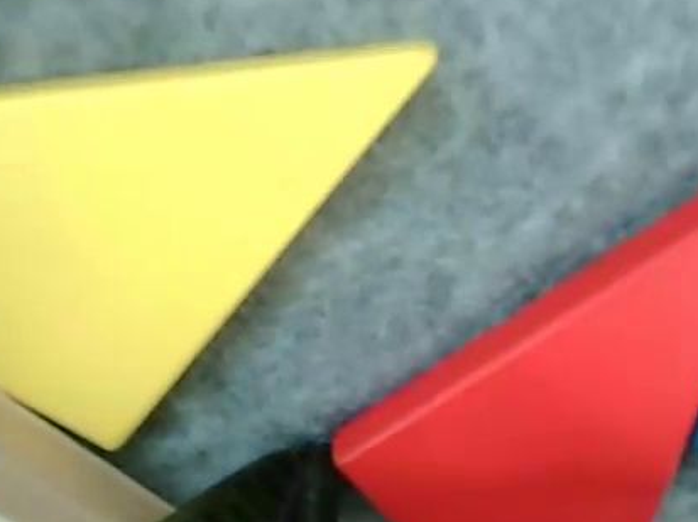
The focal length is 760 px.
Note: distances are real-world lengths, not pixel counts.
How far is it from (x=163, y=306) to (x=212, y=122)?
24mm

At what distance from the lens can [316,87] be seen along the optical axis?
0.276ft

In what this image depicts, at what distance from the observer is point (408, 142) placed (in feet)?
0.31

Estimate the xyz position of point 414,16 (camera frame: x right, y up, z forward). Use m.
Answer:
(0.008, 0.028, 0.089)

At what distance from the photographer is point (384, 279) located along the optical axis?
101mm

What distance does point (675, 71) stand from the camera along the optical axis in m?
0.09

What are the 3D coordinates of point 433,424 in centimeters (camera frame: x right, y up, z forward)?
(1.1, -2.2, 9.9)

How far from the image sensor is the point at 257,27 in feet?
0.29

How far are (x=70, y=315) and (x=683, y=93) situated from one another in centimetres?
8.0

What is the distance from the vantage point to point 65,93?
0.282 ft

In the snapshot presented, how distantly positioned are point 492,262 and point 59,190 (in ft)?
0.18

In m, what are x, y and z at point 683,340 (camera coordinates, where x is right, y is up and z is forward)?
(0.041, -0.010, 0.092)

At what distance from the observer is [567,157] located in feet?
0.31

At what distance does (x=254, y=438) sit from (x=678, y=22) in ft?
0.26

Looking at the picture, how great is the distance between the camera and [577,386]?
9.5 centimetres

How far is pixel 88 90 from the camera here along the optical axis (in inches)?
3.37

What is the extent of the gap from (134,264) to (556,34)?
5.7cm

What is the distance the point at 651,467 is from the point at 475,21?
62mm
